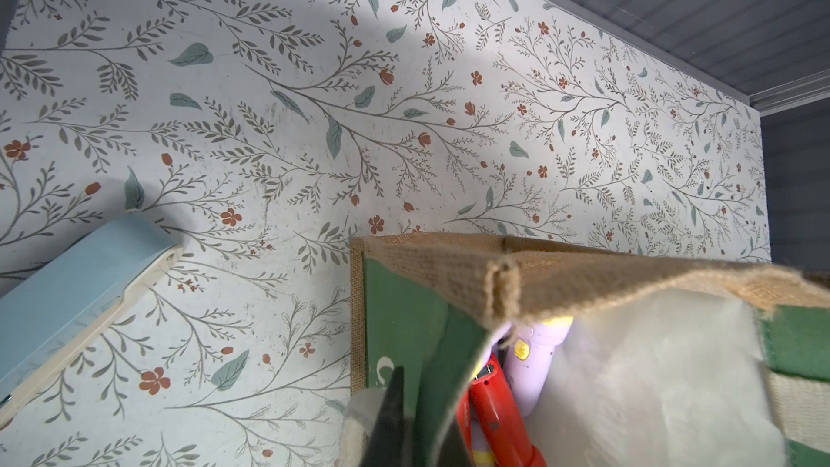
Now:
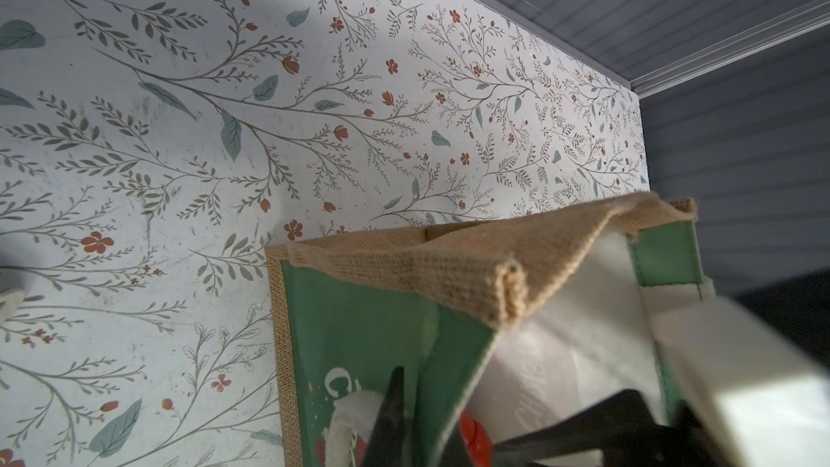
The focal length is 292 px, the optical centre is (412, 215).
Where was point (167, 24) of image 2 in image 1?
[294, 42]
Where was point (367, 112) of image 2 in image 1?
[450, 121]
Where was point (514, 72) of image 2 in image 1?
[603, 85]
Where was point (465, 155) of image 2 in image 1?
[543, 168]
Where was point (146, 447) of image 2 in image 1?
[248, 390]
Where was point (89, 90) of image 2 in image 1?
[237, 96]
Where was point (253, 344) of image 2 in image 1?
[334, 321]
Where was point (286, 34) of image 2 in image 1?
[384, 49]
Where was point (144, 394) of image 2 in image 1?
[251, 346]
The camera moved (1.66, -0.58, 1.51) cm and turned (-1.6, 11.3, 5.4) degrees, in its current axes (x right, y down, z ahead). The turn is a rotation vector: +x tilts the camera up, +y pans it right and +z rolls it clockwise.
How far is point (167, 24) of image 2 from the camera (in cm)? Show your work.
Match in image 1: (294, 42)
Lens distortion: small, but non-square pixels can throw off triangulation
Depth by eye ≈ 23.9 cm
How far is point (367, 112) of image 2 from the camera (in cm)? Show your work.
Match in image 1: (450, 121)
Lens distortion: small
With the camera's turn undone = (450, 121) rotated by (1.6, -11.3, -5.4) degrees = (383, 112)
Disparity in x = 383 - 367 = 16 px
Pixels from centre = 383 - 412 = -29 px
Depth = (focal length · move right - pixels from centre · move ahead) / disparity = (292 · 1.66 - (-29) · 1.51) / 16 = (484.72 - (-43.79)) / 16 = 528.51 / 16 = 33.0 cm
